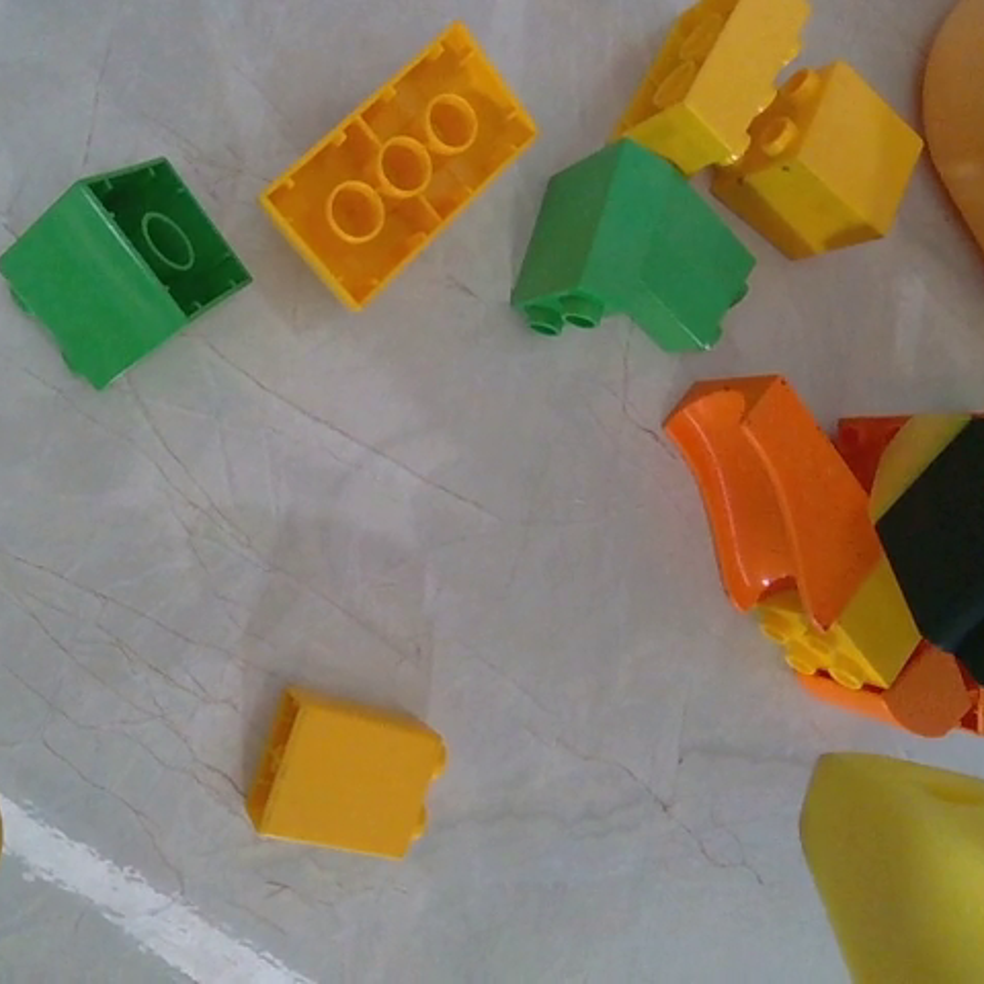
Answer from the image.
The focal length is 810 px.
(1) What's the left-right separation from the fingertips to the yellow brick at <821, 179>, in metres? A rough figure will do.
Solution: It's 0.11 m to the right.
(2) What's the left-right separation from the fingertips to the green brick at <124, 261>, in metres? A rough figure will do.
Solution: It's 0.05 m to the left.
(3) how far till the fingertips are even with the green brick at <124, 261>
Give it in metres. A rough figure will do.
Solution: Roughly 0.08 m ahead of the tips.
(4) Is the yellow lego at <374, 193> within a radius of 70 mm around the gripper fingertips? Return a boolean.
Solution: false
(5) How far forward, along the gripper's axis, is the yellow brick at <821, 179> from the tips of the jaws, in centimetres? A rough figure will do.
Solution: 16 cm.
